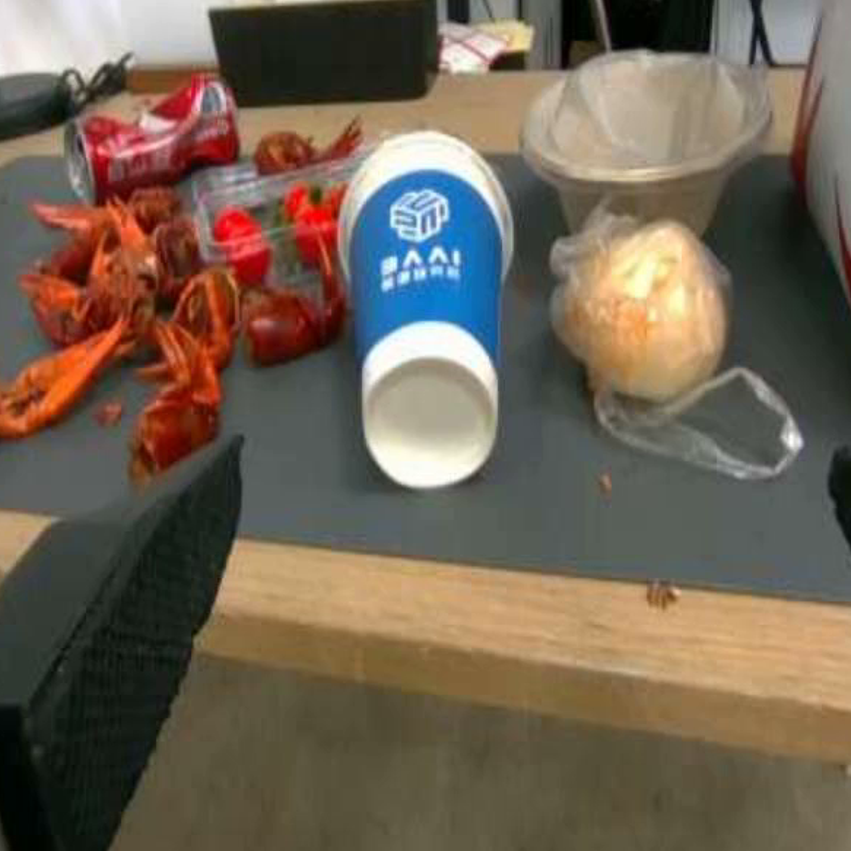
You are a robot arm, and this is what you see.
Camera-to-blue paper cup range? I need it in millimeters. Tell me briefly.

Depth: 322 mm.

Estimate the blue paper cup's real width, not how big it looks in the image. I need it in millimeters. Tell me briefly.

Looks like 65 mm.

